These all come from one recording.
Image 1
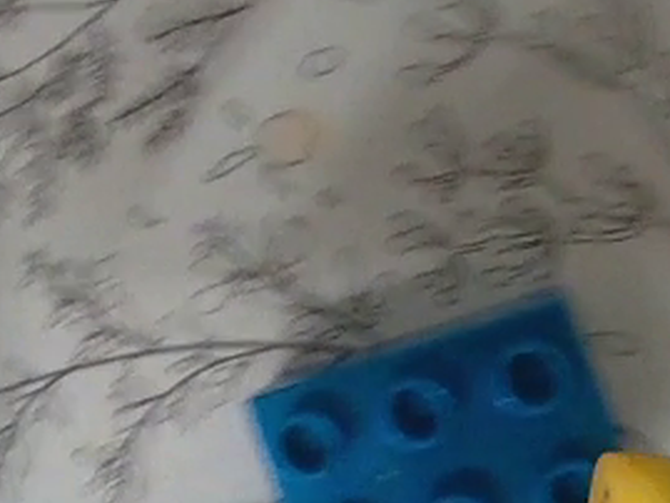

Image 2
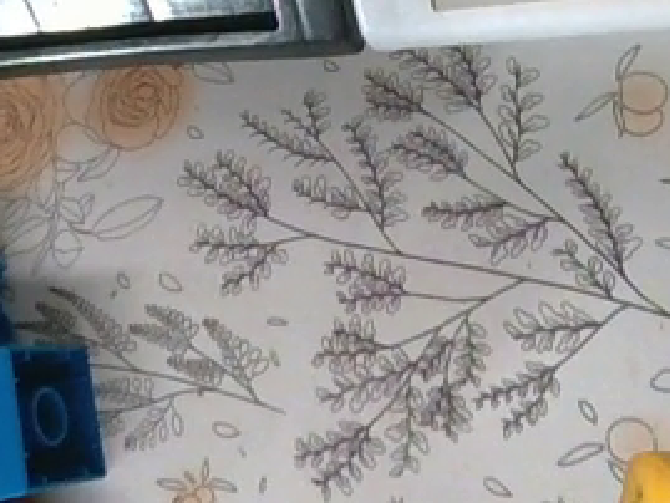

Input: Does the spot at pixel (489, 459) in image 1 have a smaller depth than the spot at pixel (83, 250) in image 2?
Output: yep
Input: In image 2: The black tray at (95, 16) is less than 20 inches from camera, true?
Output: yep
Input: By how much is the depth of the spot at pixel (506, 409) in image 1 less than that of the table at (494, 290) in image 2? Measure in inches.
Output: 3.0 inches
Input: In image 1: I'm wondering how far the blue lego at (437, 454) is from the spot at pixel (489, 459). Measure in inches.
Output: about 0.3 inches
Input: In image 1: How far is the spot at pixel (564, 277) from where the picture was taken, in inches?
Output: about 6.0 inches
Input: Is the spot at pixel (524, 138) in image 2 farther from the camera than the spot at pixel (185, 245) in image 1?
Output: yep
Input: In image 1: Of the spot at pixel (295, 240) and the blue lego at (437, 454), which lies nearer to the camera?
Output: the blue lego at (437, 454)
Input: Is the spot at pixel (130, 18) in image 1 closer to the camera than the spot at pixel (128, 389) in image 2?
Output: yep
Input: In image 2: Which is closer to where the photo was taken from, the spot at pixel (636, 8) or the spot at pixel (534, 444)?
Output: the spot at pixel (636, 8)
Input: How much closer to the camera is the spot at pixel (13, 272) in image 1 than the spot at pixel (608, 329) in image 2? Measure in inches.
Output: 1.3 inches
